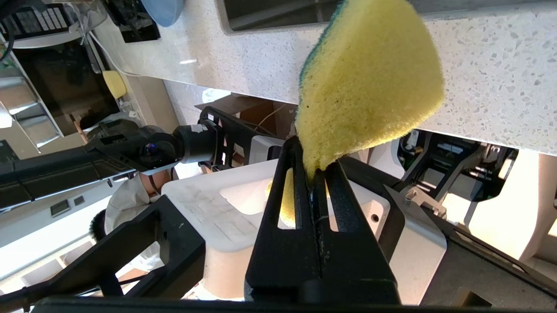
Report the depth value at the spot at (200, 241).
Answer: Approximately 245 mm.
150 mm — is the spot at (249, 178) closer than that to the camera? Answer yes or no.
Answer: No.
what's the gap in depth from the spot at (31, 36) to the spot at (266, 110)
Answer: Approximately 652 mm.
What is the direct line distance between the spot at (515, 273) and the spot at (104, 119)?
Answer: Approximately 1488 mm.
Which is at a greater distance from the camera, the spot at (104, 119) or the spot at (200, 66)?
Answer: The spot at (104, 119).
what is distance of the spot at (515, 273) to the camera
Answer: Approximately 271 mm.
how far apart the spot at (31, 36) and the spot at (249, 178)
Answer: Approximately 1168 mm.
